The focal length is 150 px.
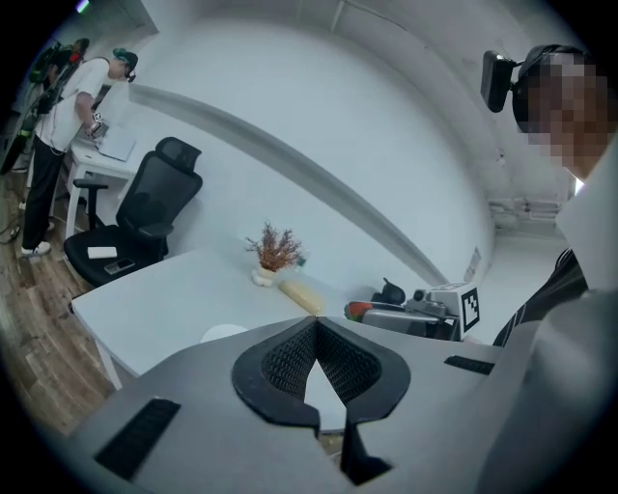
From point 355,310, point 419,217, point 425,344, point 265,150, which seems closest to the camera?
point 425,344

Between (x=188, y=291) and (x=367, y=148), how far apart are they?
4.209 feet

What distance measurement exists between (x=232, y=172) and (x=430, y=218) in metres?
1.711

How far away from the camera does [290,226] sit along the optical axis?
1058mm

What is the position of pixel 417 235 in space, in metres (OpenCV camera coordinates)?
(0.940, -0.097, 1.123)

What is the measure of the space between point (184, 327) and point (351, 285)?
120.4 cm

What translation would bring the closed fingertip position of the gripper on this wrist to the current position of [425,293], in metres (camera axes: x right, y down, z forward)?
(0.169, 0.020, 0.076)

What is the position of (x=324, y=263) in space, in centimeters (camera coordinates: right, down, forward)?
(11.0, 13.8, 116.0)

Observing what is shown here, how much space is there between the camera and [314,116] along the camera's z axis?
81.8 cm

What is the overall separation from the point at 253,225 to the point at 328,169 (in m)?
0.653

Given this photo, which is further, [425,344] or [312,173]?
[312,173]

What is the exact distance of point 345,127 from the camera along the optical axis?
2.847ft

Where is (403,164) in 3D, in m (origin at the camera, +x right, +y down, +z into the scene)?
(0.756, -0.679, 0.991)

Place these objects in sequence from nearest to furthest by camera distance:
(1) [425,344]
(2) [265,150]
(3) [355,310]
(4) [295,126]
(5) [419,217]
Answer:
1. (1) [425,344]
2. (3) [355,310]
3. (4) [295,126]
4. (2) [265,150]
5. (5) [419,217]

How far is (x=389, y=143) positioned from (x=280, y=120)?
848mm

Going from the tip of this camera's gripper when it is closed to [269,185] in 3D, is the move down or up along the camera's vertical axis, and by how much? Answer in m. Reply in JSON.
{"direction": "up", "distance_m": 0.493}

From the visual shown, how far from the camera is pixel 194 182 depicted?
74.9 cm

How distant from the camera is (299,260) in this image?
109.0 centimetres

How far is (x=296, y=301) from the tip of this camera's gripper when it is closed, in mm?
570

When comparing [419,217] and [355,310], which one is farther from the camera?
[419,217]

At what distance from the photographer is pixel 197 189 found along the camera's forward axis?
764mm

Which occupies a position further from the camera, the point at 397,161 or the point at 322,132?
the point at 397,161

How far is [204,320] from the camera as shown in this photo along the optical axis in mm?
270

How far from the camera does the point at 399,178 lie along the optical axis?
1005 mm

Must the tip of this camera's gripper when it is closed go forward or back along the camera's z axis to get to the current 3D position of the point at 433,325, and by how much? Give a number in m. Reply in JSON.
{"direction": "forward", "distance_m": 0.024}

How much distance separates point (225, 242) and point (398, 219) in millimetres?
1245

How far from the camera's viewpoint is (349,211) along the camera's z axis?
44.09 inches
